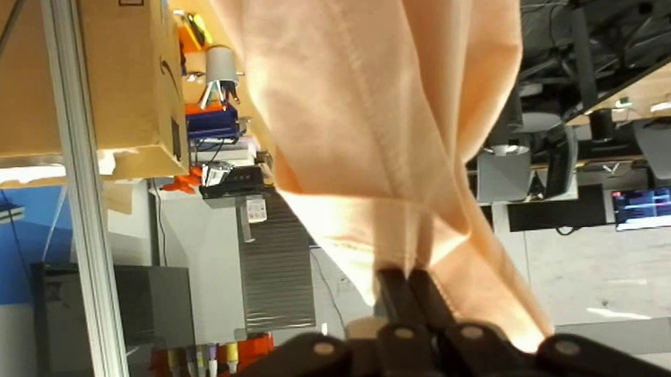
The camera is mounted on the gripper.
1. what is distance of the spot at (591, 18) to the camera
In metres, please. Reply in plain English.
The spot at (591, 18) lies at roughly 3.628 metres from the camera.
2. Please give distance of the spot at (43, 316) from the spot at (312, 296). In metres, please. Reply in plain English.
The Euclidean distance from the spot at (43, 316) to the spot at (312, 296) measures 1.911 metres.
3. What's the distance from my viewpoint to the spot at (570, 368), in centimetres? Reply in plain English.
The camera sees the spot at (570, 368) at a depth of 11.5 centimetres.
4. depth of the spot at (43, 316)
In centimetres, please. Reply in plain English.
From the lens, the spot at (43, 316) is about 172.0 centimetres away.
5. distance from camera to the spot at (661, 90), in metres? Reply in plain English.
The spot at (661, 90) has a depth from the camera of 2.948 metres.
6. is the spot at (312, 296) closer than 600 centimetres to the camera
Yep
